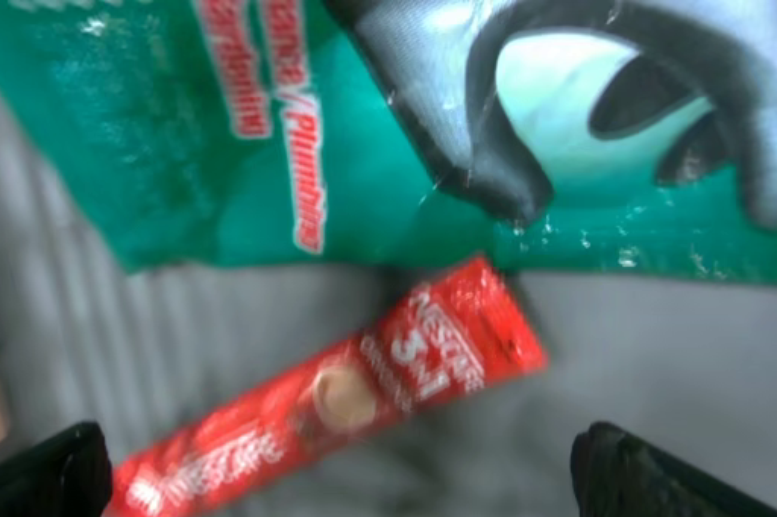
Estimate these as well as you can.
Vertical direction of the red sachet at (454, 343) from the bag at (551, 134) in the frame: down
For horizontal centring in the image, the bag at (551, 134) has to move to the left.
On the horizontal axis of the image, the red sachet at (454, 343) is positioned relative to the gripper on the right.
